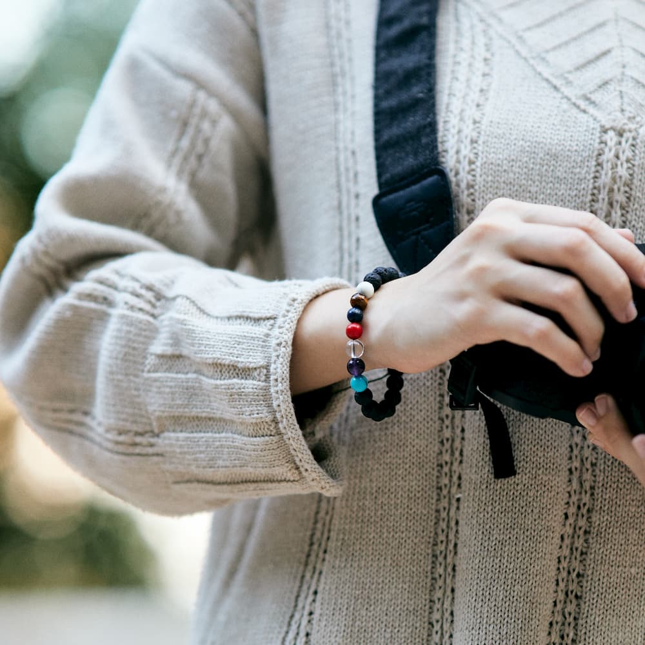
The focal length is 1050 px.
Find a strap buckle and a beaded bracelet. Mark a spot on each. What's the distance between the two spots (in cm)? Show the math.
Strap buckle: pixel (463, 384), depth: about 48.8 cm
Beaded bracelet: pixel (359, 349), depth: about 50.8 cm
Offset across the image: about 5.0 cm
Depth offset = 50.8 - 48.8 = 2.0 cm
Distance = sqrt(offset across the image^2 + depth offset^2) = sqrt(5.0^2 + 2.0^2) = 5.4 cm
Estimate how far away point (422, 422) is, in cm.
56.7
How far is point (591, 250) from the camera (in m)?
0.444
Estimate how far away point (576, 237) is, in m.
0.444
